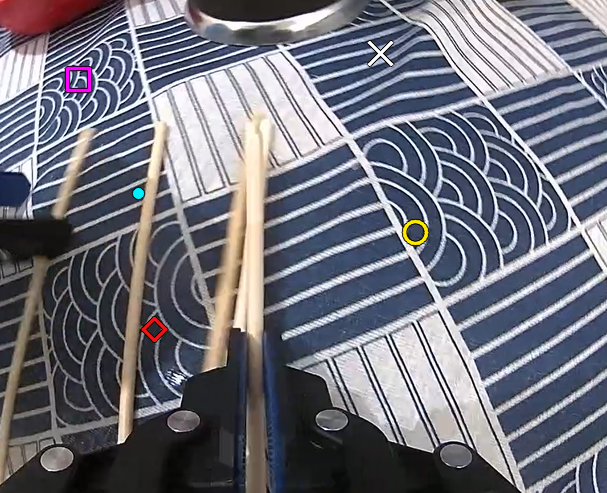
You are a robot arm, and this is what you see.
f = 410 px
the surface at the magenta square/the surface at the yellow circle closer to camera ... The surface at the yellow circle.
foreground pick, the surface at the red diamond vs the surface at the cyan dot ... The surface at the red diamond.
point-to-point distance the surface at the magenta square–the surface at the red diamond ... 17.4 cm.
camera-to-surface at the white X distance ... 19.0 cm.
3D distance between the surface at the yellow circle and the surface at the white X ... 10.2 cm.
